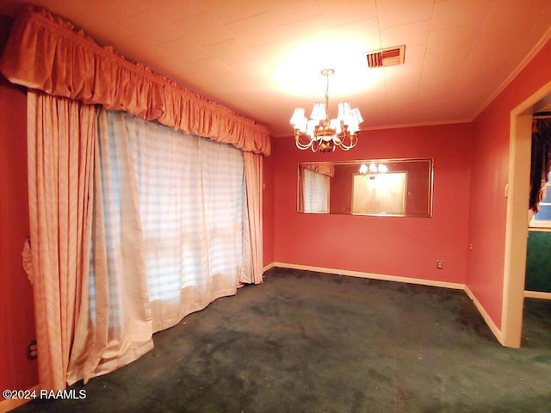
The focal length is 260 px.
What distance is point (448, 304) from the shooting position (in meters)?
3.35

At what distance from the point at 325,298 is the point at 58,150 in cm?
320

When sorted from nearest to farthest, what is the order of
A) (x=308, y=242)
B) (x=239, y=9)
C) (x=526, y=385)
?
(x=239, y=9) < (x=526, y=385) < (x=308, y=242)

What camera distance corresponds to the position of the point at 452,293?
3.69m

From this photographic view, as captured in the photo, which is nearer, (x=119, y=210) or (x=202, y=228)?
(x=119, y=210)

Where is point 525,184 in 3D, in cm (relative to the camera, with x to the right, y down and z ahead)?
(217, -19, 229)

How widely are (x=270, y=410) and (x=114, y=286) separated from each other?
1490mm

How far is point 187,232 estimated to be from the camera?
3.04 meters

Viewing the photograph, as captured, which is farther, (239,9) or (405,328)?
(405,328)

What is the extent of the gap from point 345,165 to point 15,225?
4077 millimetres

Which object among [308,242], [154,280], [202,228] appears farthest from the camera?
[308,242]

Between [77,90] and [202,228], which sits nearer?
[77,90]

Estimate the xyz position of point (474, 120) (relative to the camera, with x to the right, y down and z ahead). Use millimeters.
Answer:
(2777, -1194, 3666)

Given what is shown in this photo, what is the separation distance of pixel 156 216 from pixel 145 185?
0.33m

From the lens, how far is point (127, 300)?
2314 millimetres

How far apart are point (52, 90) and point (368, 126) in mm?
3861

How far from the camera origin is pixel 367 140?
431cm

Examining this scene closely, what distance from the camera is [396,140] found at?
4.15m

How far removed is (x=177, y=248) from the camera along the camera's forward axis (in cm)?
283

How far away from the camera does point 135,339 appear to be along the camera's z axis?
2.27m

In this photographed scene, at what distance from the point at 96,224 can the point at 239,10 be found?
180cm

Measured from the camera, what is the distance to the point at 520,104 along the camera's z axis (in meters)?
2.22

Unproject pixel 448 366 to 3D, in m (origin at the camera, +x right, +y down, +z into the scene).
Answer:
(1.40, 1.30, 2.13)
